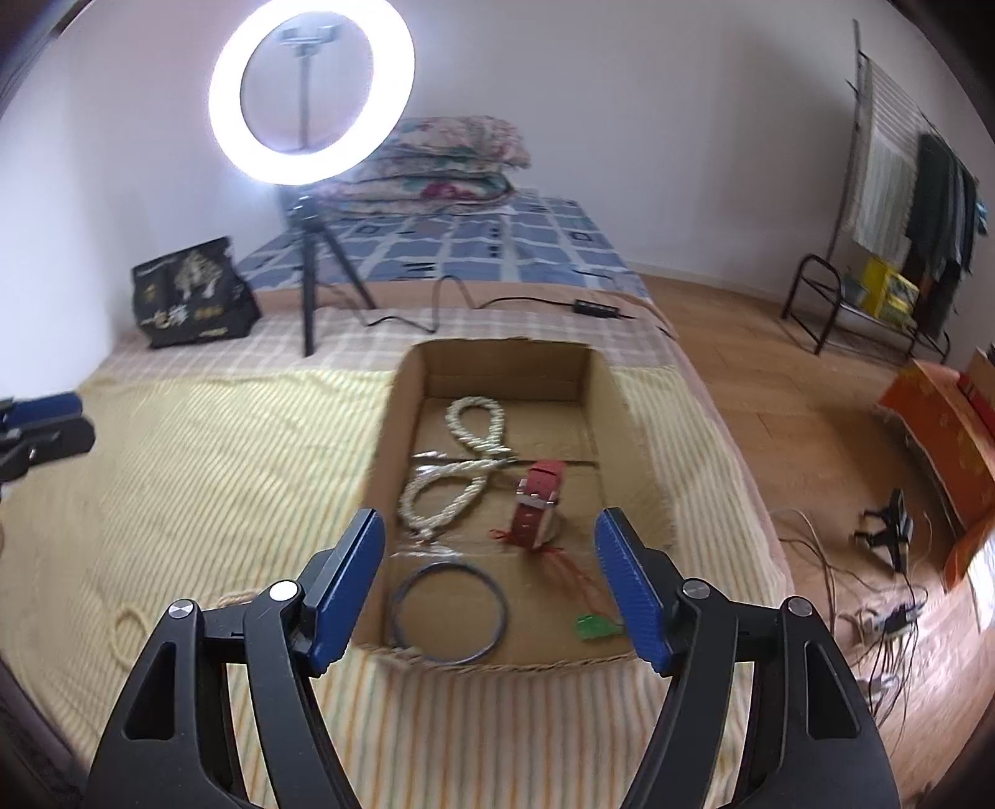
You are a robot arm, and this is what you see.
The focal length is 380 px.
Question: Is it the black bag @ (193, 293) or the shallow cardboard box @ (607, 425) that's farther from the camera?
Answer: The black bag.

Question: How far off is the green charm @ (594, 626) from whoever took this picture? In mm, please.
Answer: About 201mm.

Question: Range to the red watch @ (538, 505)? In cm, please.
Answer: About 21.6cm.

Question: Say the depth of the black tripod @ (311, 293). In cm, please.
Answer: About 42.9cm.

